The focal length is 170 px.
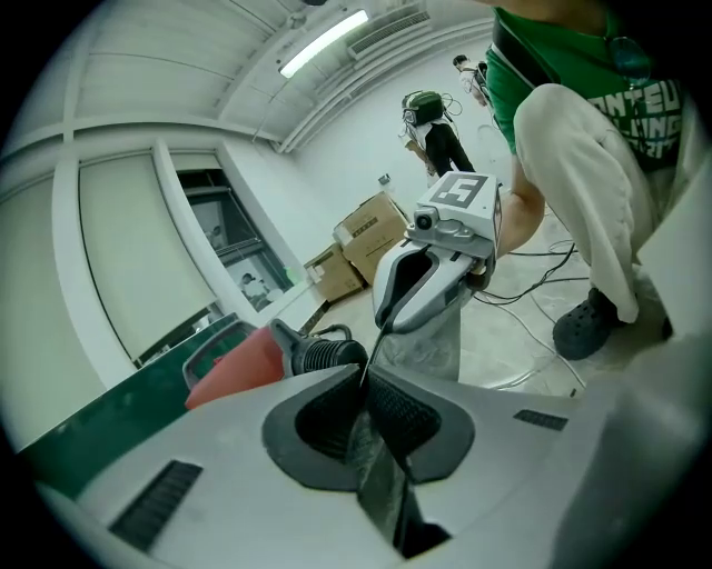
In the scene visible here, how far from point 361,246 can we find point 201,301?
4.396 feet

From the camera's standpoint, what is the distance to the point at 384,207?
121.2 centimetres

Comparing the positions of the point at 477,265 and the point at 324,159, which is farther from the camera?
the point at 324,159

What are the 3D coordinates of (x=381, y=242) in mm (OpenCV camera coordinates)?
(188, -347, 1328)

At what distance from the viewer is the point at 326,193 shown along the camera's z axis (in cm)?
270.0

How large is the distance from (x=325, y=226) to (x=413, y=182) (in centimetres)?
151.9

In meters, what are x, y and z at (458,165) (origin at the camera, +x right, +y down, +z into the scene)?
(0.951, -1.138, 1.238)

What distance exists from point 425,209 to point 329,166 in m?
3.09

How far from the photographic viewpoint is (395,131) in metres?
1.99

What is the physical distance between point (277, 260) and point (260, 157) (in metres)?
1.61

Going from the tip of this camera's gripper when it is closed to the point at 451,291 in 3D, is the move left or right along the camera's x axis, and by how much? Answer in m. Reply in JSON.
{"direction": "right", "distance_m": 0.076}

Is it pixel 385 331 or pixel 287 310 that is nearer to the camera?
pixel 385 331

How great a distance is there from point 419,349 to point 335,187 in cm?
306.1

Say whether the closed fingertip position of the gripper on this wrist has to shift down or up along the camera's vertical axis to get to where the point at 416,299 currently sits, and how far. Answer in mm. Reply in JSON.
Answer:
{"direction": "up", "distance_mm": 42}

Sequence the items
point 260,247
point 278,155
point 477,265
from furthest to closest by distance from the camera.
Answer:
1. point 278,155
2. point 260,247
3. point 477,265

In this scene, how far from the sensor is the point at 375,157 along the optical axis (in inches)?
88.86

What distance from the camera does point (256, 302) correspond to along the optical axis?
152.3 cm

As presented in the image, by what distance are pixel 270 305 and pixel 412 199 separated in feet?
8.02

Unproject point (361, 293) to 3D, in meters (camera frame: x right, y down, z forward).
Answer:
(0.031, 0.082, 1.610)

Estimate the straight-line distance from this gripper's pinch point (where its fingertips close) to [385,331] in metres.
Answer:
0.03

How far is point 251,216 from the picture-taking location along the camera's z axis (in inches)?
65.87

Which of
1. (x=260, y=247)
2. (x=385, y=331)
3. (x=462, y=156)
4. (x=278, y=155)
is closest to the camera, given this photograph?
(x=385, y=331)

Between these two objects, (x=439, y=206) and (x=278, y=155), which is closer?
(x=439, y=206)

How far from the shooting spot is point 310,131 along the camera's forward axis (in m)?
2.21

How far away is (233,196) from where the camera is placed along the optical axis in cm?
159.8

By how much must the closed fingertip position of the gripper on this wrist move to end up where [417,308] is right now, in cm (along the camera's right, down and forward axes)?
(4.1, -3.5, 2.2)

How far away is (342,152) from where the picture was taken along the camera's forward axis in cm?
234.6
